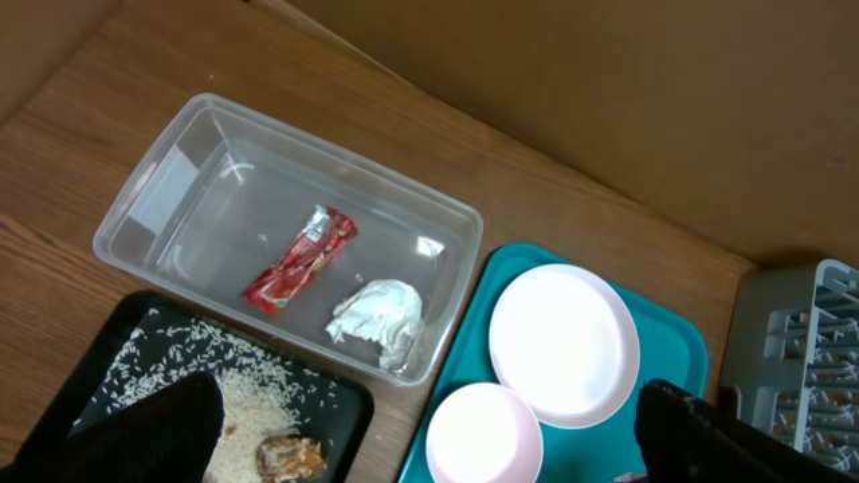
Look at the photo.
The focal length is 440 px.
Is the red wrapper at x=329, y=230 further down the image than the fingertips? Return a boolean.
false
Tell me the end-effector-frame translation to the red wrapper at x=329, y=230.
11.2 centimeters left, then 12.7 centimeters down, then 36.6 centimeters forward
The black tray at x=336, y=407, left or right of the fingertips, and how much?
10.1 centimeters left
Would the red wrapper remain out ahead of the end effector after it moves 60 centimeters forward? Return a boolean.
false
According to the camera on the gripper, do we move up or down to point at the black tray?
down
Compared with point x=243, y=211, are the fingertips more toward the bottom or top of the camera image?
bottom
